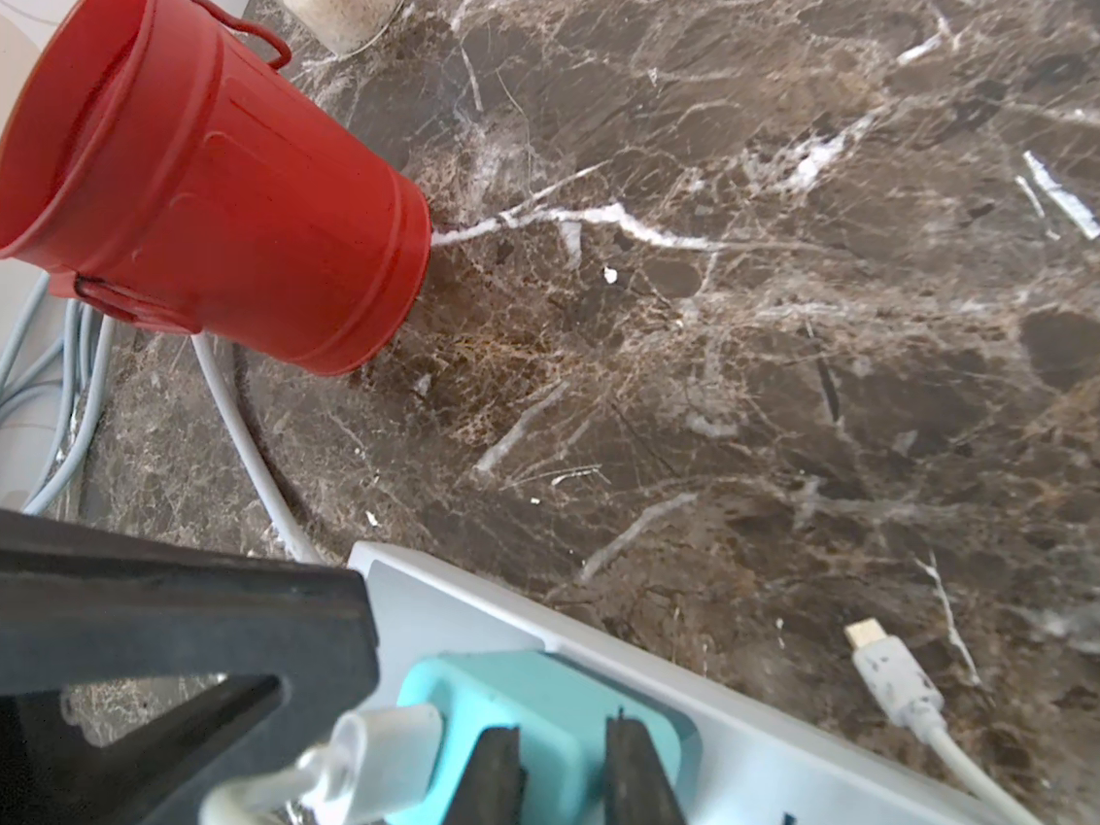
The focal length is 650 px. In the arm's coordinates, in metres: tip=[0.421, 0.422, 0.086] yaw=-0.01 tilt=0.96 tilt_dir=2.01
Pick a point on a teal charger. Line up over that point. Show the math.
Teal charger: at (531, 692)
Going straight down, the gripper lands at: (568, 759)
Error right in the image ≈ -0.012 m
Error up in the image ≈ 0.008 m
Image right, in the arm's axes = (cos(yaw), sin(yaw)) = (cos(-0.01), sin(-0.01)) = (1.000, -0.010)
Image up, in the arm's axes = (-sin(yaw), cos(yaw)) = (0.010, 1.000)
Move = error right · image right + error up · image up = -0.012 · (1.000, -0.010) + 0.008 · (0.010, 1.000) = (-0.012, 0.008) m
New position = tip + move = (0.421, 0.422) + (-0.012, 0.008) = (0.409, 0.430) m
Length of the move = √((-0.012)² + 0.008²) = 0.014 m
Lined up already (within 0.02 m)? 0.014 < 0.02, so yes
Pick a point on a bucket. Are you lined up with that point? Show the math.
Bucket: at (193, 198)
Going straight down, the gripper lands at: (568, 759)
Error right in the image ≈ -0.126 m
Error up in the image ≈ 0.132 m
Image right, in the arm's axes = (cos(yaw), sin(yaw)) = (cos(-0.01), sin(-0.01)) = (1.000, -0.010)
Image up, in the arm's axes = (-sin(yaw), cos(yaw)) = (0.010, 1.000)
Move = error right · image right + error up · image up = -0.126 · (1.000, -0.010) + 0.132 · (0.010, 1.000) = (-0.125, 0.133) m
New position = tip + move = (0.421, 0.422) + (-0.125, 0.133) = (0.296, 0.555) m
Length of the move = √((-0.125)² + 0.133²) = 0.183 m
Lined up (within 0.02 m)? 0.183 ≥ 0.02, so no
